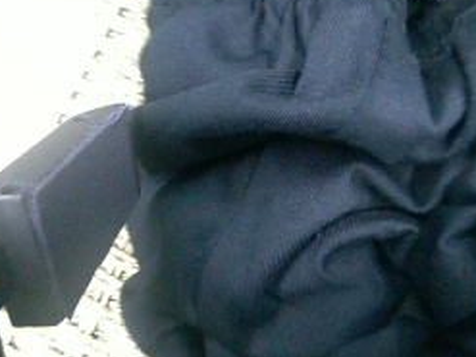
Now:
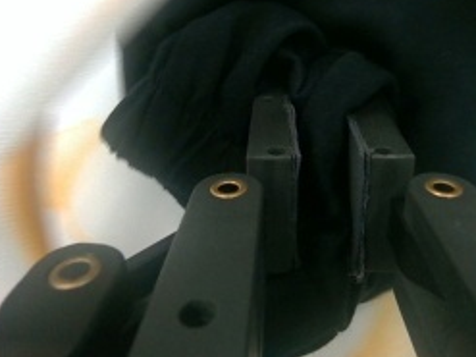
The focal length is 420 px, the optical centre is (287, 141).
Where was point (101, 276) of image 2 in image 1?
on the gripper
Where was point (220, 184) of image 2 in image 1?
on the gripper
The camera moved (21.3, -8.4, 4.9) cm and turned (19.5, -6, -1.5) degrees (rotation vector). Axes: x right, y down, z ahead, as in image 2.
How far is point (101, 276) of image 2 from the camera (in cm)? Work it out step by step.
Same point in image 1: it moves with the camera, so can't triangulate
Depth: about 5.4 cm
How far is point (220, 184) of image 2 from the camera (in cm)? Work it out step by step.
Same point in image 1: it moves with the camera, so can't triangulate
Depth: about 7.3 cm
